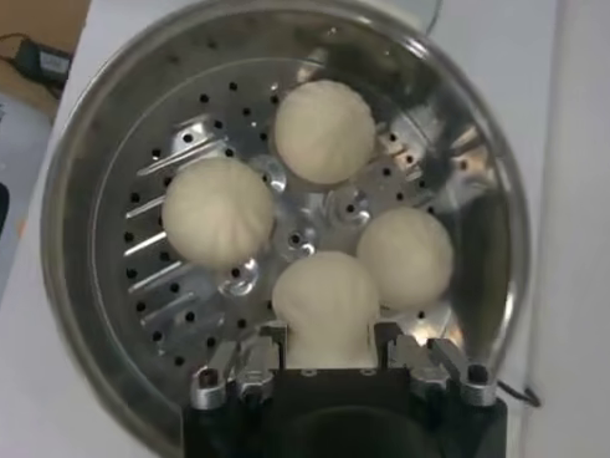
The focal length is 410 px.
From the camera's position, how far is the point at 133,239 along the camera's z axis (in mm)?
281

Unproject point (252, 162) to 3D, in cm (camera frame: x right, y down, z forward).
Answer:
(-3.9, -5.0, 30.5)

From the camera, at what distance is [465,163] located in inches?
11.71

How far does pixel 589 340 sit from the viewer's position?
45.5cm

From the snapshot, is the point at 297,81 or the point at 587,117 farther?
the point at 587,117

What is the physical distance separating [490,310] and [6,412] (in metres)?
0.429

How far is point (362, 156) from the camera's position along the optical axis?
0.285 meters

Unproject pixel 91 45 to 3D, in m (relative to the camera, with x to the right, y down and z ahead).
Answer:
(-0.232, -0.199, 0.443)

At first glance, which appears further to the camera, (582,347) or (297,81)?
(582,347)

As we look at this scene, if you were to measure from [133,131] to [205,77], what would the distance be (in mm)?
66

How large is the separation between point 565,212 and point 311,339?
0.448 m

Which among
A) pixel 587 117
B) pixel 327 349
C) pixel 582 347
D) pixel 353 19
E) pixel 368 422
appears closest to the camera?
pixel 368 422

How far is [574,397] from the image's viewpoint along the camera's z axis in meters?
0.443

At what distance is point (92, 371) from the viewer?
0.673 feet

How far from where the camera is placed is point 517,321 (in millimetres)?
253

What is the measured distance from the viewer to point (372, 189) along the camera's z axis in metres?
0.319

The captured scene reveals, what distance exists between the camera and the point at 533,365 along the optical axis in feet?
1.516

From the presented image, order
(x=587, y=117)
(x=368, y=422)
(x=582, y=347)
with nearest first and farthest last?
(x=368, y=422), (x=582, y=347), (x=587, y=117)

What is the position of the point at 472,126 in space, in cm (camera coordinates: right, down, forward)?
(11.7, -7.1, 28.1)

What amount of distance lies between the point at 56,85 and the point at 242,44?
3.534 ft

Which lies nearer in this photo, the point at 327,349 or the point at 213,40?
the point at 327,349

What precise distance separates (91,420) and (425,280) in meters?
0.344

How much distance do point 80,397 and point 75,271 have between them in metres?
0.226
